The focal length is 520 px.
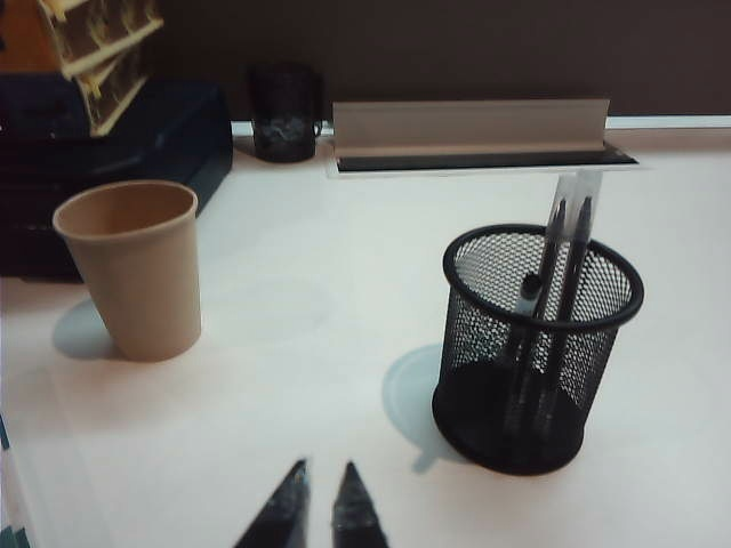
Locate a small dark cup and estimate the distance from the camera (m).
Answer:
[283,112], 0.599 m

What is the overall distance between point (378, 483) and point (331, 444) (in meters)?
0.034

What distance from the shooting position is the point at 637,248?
0.468 m

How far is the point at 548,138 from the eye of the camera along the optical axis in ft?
2.318

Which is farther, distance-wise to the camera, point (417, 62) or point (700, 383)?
point (417, 62)

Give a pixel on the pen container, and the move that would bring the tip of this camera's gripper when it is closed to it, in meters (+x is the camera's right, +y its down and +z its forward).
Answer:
(537, 344), offset (0.078, -0.009, 0.125)

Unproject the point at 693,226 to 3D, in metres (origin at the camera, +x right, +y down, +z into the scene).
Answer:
(0.309, -0.048, 0.507)

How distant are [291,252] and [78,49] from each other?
0.698ft

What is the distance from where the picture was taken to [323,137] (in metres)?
0.713

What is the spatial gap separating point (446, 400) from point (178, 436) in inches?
5.70

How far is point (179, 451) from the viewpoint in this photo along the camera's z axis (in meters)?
0.271

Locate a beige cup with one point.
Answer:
(131, 275)

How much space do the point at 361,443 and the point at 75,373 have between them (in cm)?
18.2

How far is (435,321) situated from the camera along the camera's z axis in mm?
370

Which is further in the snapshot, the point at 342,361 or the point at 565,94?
the point at 565,94

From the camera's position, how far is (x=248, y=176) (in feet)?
1.940

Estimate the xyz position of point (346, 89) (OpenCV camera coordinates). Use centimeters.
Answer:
(-3.7, -24.1, 67.2)

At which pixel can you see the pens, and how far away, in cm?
(579, 230), 26.4 cm

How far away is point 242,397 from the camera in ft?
0.998

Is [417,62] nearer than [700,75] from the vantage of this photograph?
Yes

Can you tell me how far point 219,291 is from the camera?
39.5 cm
